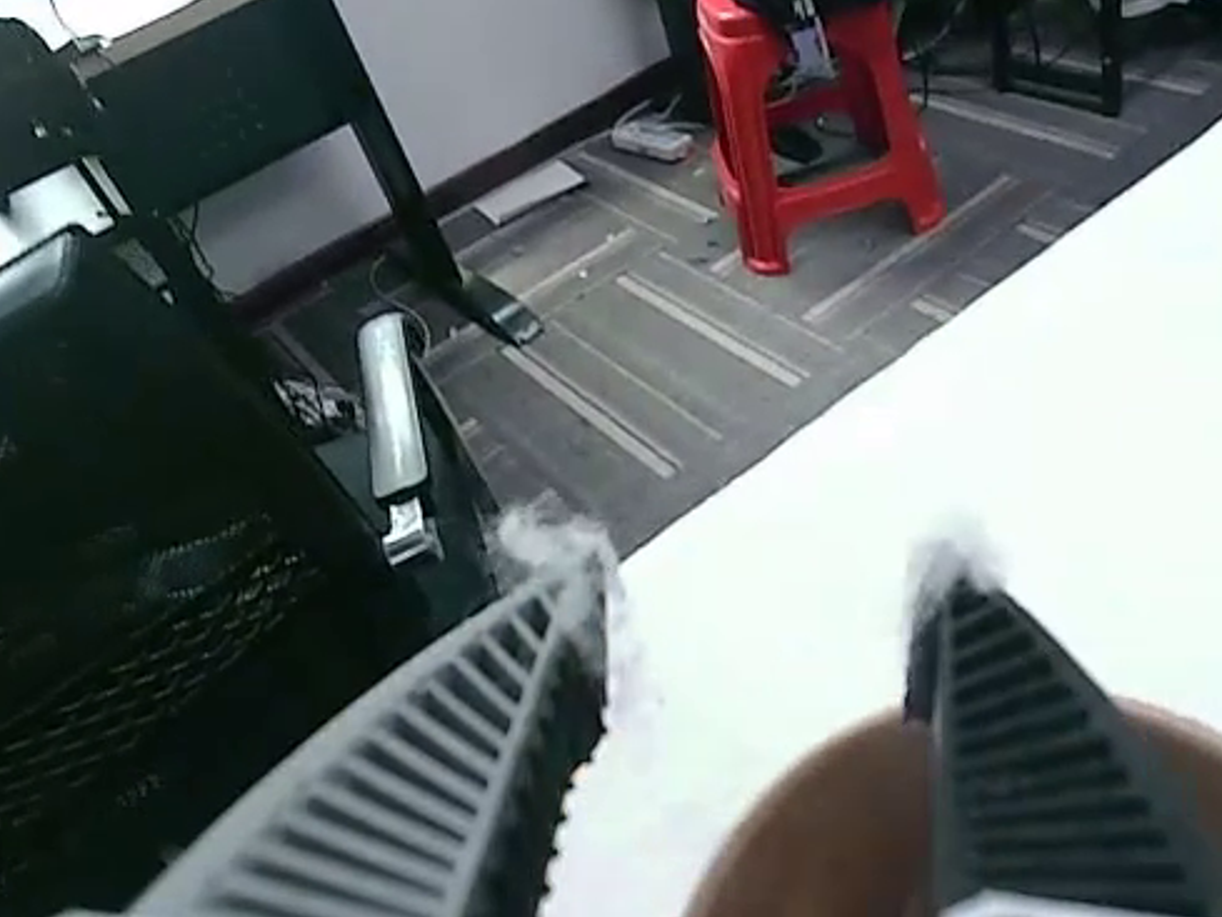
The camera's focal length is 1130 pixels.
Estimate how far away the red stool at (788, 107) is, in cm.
155.8
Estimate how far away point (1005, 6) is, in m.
2.00
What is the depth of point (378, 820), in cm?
8.8
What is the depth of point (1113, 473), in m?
0.40
